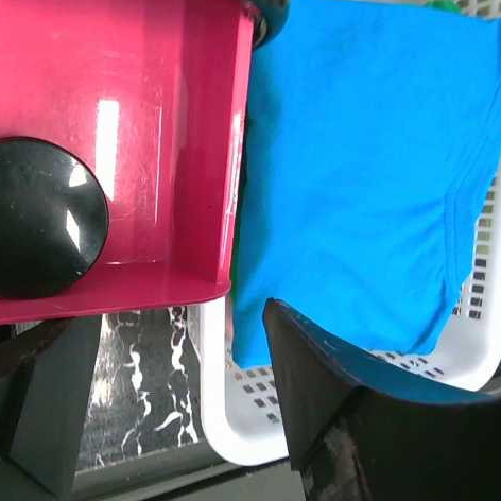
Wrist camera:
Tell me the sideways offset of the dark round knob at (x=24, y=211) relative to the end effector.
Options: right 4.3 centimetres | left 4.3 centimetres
left 4.3 centimetres
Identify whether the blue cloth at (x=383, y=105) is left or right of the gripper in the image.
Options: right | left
right
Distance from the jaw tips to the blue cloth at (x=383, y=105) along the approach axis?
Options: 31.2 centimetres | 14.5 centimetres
14.5 centimetres
